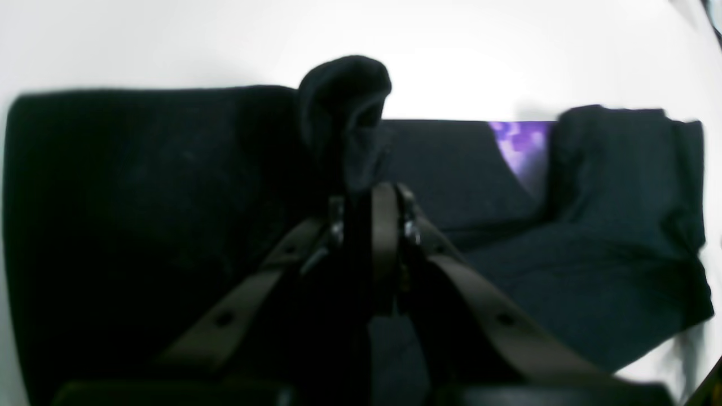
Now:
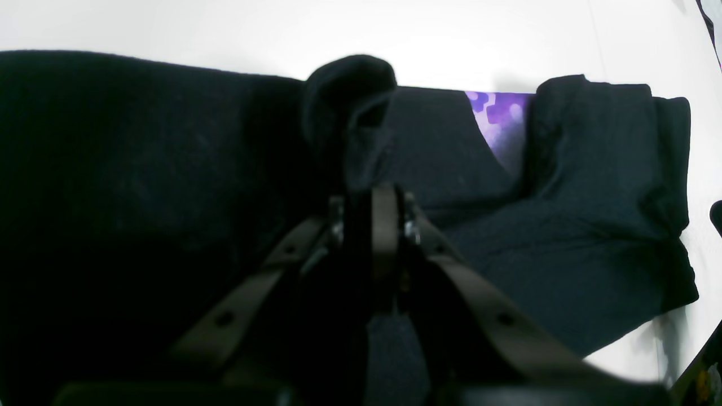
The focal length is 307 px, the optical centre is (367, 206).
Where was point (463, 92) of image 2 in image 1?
[487, 123]
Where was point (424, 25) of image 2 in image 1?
[451, 60]
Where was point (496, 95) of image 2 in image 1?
[519, 124]
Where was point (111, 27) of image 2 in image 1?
[187, 77]
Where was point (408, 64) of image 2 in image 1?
[437, 97]
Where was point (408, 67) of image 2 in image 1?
[437, 100]
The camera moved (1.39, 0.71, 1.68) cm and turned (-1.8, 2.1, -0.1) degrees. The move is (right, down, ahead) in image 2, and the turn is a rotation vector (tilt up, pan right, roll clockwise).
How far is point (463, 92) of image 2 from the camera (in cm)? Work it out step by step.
Same point in image 1: (487, 123)
Lens distortion: small
With the camera's turn undone = (487, 123) rotated by (1.8, -2.1, 0.1) degrees = (475, 114)
Disparity in y = 114 - 92 = 22 px
Pixels from centre = 114 - 206 = -92 px
Depth = (focal length * move down - pixels from centre * move ahead) / disparity = (307 * 0.71 - (-92) * 1.68) / 22 = (217.97 - (-154.56)) / 22 = 372.53 / 22 = 16.9 cm
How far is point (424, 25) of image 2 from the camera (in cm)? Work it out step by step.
Same point in image 1: (451, 60)
Lens distortion: small
With the camera's turn undone = (451, 60) rotated by (1.8, -2.1, 0.1) degrees = (440, 50)
Disparity in y = 50 - 25 = 25 px
Pixels from centre = 50 - 206 = -156 px
Depth = (focal length * move down - pixels from centre * move ahead) / disparity = (307 * 0.71 - (-156) * 1.68) / 25 = (217.97 - (-262.08)) / 25 = 480.05 / 25 = 19.2 cm
